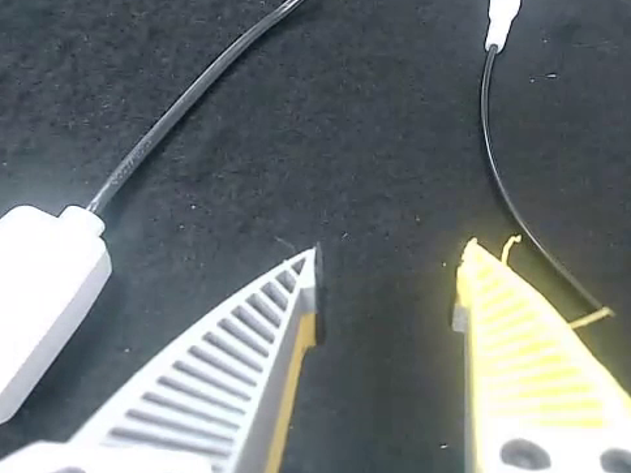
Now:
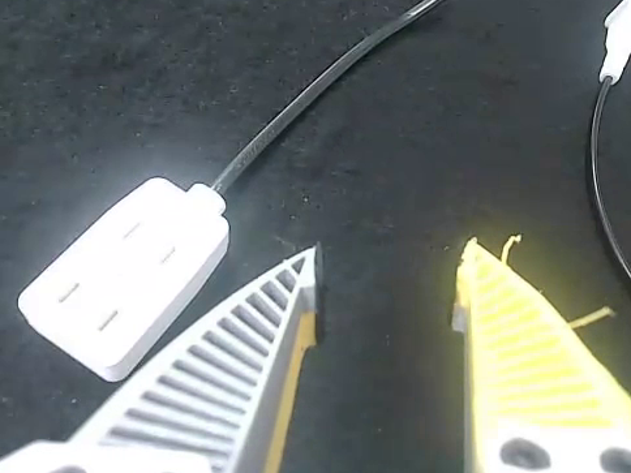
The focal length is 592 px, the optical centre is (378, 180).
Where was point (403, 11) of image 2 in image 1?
[279, 3]
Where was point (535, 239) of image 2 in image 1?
[434, 212]
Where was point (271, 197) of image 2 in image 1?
[156, 209]
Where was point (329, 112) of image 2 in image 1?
[210, 115]
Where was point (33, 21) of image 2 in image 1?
out of view
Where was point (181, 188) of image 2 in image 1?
[51, 213]
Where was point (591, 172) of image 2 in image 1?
[484, 141]
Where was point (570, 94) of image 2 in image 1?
[458, 67]
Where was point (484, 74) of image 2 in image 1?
[371, 58]
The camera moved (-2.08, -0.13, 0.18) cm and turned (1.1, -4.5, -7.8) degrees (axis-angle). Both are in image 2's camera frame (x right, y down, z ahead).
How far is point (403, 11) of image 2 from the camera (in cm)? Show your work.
Same point in image 1: (279, 3)
Lens distortion: small
With the camera's turn undone = (279, 3) rotated by (-1.1, 4.5, 7.8) degrees = (350, 8)
Parallax in x = 350 - 403 = -53 px
Pixels from centre = 350 - 378 = -28 px
Depth = (focal length · move right - pixels from centre · move ahead) / parallax = (592 · (-2.08) - (-28) · 0.18) / (-53) = (-1231.36 - (-5.04)) / (-53) = -1226.32 / (-53) = 23.1 cm
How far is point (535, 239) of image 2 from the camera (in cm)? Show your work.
Same point in image 1: (434, 212)
Lens distortion: small
With the camera's turn undone = (434, 212) rotated by (-1.1, 4.5, 7.8) degrees = (476, 234)
Parallax in x = 476 - 535 = -59 px
Pixels from centre = 476 - 378 = 98 px
Depth = (focal length · move right - pixels from centre · move ahead) / parallax = (592 · (-2.08) - 98 · 0.18) / (-59) = (-1231.36 - 17.64) / (-59) = -1249 / (-59) = 21.2 cm
